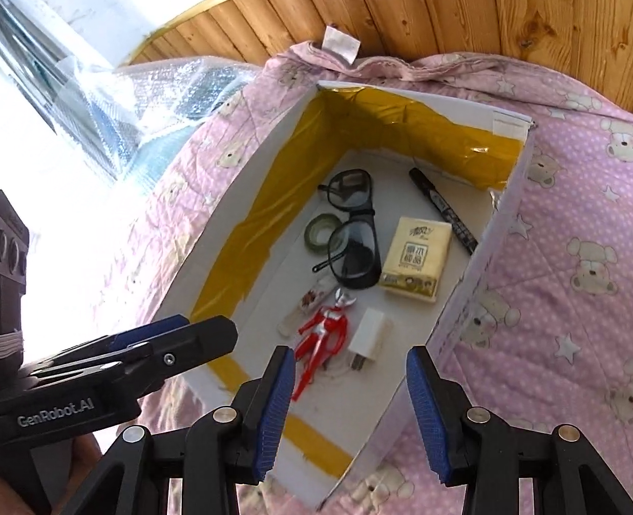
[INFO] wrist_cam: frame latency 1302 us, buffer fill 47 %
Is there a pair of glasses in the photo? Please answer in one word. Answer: Yes
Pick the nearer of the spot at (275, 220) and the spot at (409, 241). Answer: the spot at (409, 241)
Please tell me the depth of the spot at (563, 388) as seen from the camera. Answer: approx. 19.2 cm
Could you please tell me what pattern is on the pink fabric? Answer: Teddy bears, stars and small dots
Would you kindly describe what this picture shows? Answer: Black gripper jaws with blue pads are in front of an open box holding glasses, a marker, a roll of green tape, a small yellow packet, a red tool and a white plug-like block, all on a pink patterned blanket.
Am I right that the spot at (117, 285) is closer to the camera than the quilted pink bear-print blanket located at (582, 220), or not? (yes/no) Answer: no
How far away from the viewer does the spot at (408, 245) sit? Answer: approx. 28.7 cm
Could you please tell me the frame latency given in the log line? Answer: The frame latency is 1302 us.
